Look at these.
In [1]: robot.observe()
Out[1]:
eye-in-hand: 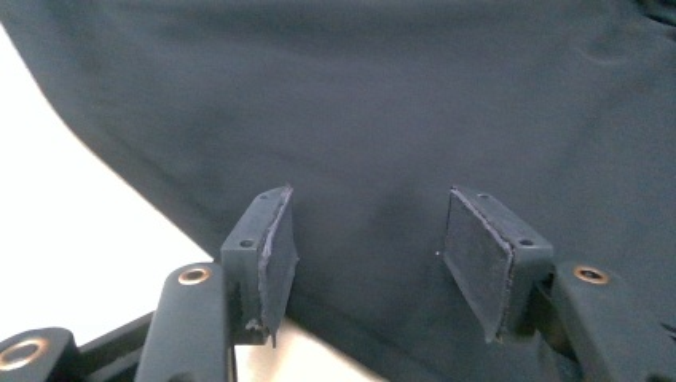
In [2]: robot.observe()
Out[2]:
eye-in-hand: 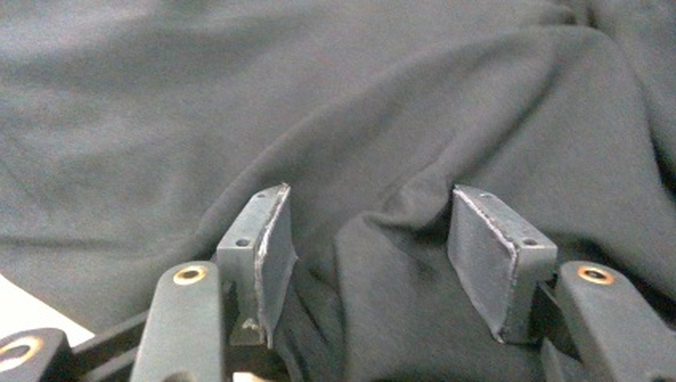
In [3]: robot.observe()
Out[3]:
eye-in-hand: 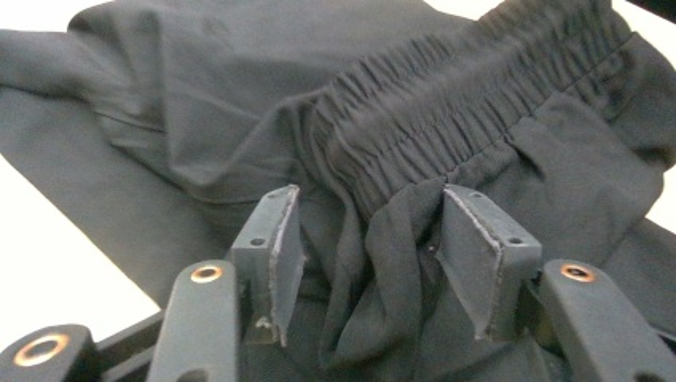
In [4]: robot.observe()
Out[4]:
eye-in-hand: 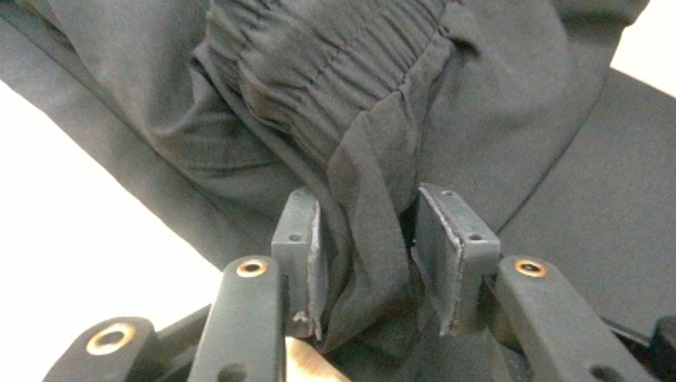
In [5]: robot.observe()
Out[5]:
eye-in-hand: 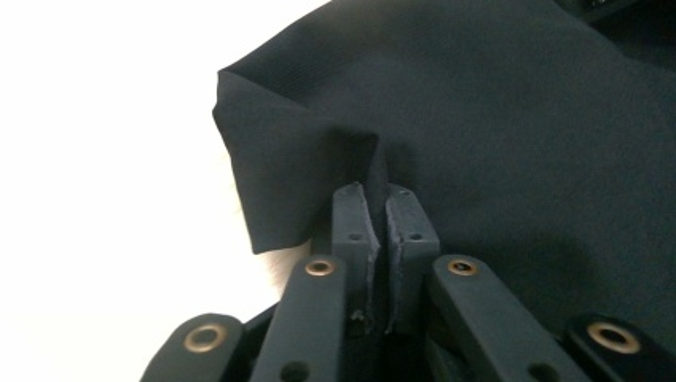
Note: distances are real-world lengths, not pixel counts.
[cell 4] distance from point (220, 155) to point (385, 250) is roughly 0.06 m
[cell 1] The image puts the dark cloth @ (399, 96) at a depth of 0.18 m.
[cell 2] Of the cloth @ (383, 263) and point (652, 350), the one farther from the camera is the cloth @ (383, 263).
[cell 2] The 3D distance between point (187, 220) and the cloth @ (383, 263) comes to 0.07 m.
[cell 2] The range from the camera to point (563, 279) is 0.06 m.
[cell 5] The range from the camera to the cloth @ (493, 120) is 0.15 m.
